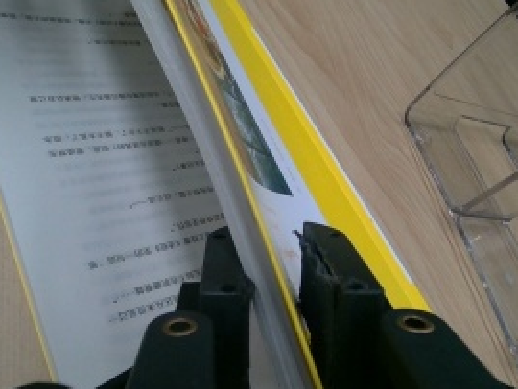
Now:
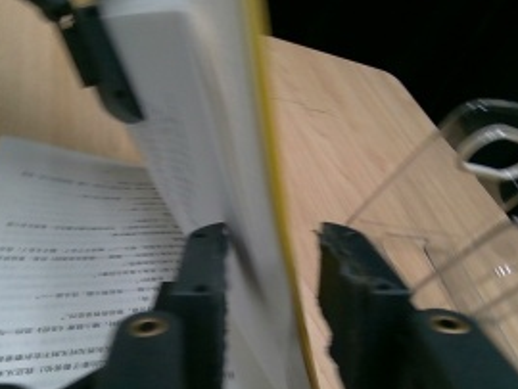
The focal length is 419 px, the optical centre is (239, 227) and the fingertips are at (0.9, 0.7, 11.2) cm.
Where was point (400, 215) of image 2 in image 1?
[473, 97]
